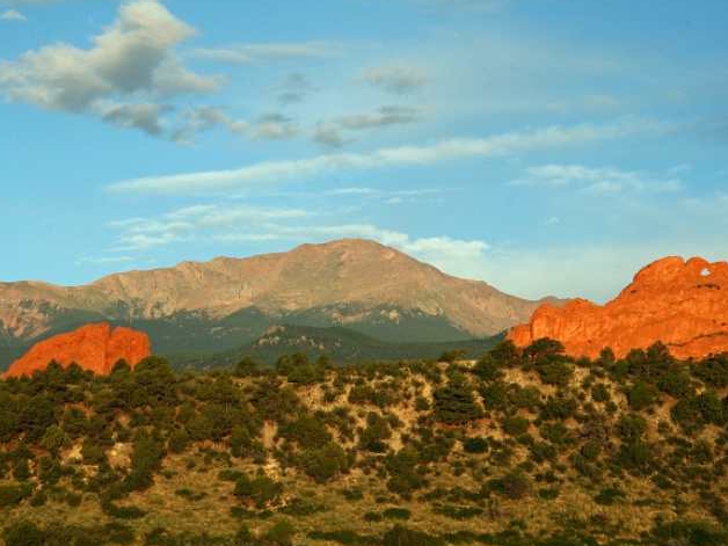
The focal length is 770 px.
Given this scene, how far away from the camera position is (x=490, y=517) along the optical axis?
67.9 m

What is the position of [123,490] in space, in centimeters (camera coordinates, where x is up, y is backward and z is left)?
(-2029, -7096, 2241)

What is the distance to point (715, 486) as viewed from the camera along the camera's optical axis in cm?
7395

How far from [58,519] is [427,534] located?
30808 millimetres

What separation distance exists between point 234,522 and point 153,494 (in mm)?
10764

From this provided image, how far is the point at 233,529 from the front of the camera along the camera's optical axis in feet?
210

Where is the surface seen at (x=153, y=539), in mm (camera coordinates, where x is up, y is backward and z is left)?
(-21044, -60210, 16616)

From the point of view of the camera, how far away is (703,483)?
74.1 metres

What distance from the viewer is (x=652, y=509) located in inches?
2717

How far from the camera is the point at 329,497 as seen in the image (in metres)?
73.1

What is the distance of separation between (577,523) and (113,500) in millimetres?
41400

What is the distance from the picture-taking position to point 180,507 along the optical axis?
6986 cm

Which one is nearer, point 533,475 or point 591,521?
point 591,521

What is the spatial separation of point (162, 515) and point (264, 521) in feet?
29.9

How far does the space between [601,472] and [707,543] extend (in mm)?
16385

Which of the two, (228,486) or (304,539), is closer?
(304,539)

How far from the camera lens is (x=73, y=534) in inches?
2325

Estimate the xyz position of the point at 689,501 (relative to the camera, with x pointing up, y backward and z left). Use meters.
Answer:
(-20.96, -70.76, -29.84)

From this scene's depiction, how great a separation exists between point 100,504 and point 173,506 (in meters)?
6.40

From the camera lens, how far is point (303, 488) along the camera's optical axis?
75.2 metres

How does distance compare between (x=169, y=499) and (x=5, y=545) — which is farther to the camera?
(x=169, y=499)
